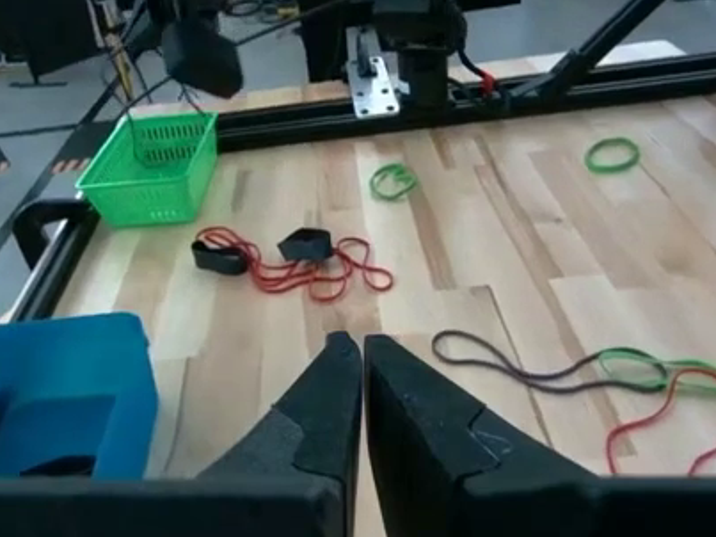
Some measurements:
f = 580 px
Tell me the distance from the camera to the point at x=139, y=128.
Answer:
63.8 centimetres
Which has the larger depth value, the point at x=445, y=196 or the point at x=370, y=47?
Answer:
The point at x=370, y=47
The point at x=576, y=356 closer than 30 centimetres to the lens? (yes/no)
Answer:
No
